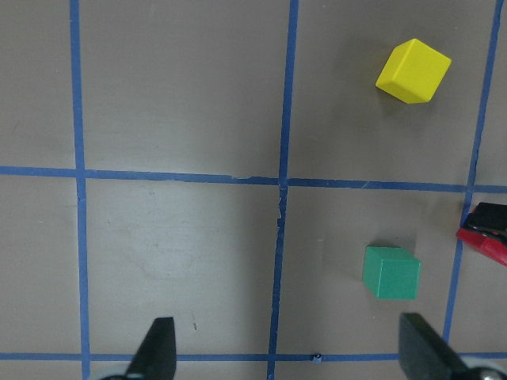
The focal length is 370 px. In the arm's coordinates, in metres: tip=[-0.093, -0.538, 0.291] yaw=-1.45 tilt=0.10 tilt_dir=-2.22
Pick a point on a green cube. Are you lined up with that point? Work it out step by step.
Green cube: at (391, 269)
Spot straight below the gripper: (248, 196)
Error right in the picture ≈ 0.164 m
Error up in the picture ≈ -0.082 m
Picture right, in the arm's axes = (cos(yaw), sin(yaw)) = (cos(-1.45), sin(-1.45)) = (0.121, -0.993)
Picture up, in the arm's axes = (-sin(yaw), cos(yaw)) = (0.993, 0.121)
Move = error right × picture right + error up × picture up = 0.164 × (0.121, -0.993) + (-0.082) × (0.993, 0.121) = (-0.062, -0.173) m
Goal = tip + move = (-0.093, -0.538) + (-0.062, -0.173) = (-0.155, -0.711) m
Distance to move = √((-0.062)² + (-0.173)²) = 0.184 m
Lined up (within 0.02 m)? 0.184 ≥ 0.02, so no
